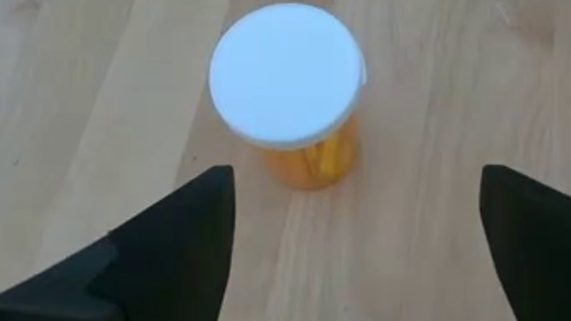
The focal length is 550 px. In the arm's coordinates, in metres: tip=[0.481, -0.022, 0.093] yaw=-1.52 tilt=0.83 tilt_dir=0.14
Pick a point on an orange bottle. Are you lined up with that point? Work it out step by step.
Orange bottle: pixel (289, 96)
Where the gripper would land if it went straight down: (368, 273)
Error right in the image ≈ -0.019 m
Error up in the image ≈ 0.037 m
Image right, in the arm's axes = (cos(yaw), sin(yaw)) = (cos(-1.52), sin(-1.52)) = (0.051, -0.999)
Image up, in the arm's axes = (-sin(yaw), cos(yaw)) = (0.999, 0.051)
Move = error right × image right + error up × image up = -0.019 × (0.051, -0.999) + 0.037 × (0.999, 0.051) = (0.036, 0.021) m
Goal = tip + move = (0.481, -0.022) + (0.036, 0.021) = (0.517, -0.001) m
Length of the move = √(0.036² + 0.021²) = 0.042 m
Lined up (within 0.02 m)? 0.042 ≥ 0.02, so no
